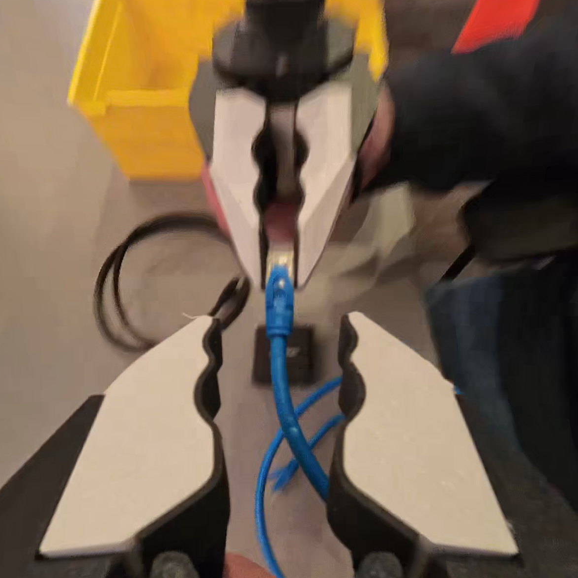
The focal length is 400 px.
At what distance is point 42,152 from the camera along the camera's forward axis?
0.489 m

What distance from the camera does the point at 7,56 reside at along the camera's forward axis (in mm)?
574

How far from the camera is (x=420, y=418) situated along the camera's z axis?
0.082 meters

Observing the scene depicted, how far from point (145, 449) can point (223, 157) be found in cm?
14.8

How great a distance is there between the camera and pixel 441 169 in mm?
327

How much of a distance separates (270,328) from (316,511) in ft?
0.702

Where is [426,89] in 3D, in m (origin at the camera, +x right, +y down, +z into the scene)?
(0.093, -0.130, 0.298)

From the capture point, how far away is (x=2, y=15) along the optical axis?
619mm

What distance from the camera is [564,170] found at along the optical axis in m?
0.351

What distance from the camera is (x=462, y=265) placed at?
39.56 inches

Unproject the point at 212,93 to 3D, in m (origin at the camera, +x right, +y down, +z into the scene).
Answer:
(-0.038, -0.092, 0.211)

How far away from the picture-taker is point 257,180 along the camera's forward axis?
18.2cm

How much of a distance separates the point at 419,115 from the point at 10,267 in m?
0.406

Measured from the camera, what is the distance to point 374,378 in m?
0.094

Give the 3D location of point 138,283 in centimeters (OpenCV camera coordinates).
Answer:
(-15.2, -0.1, 40.1)
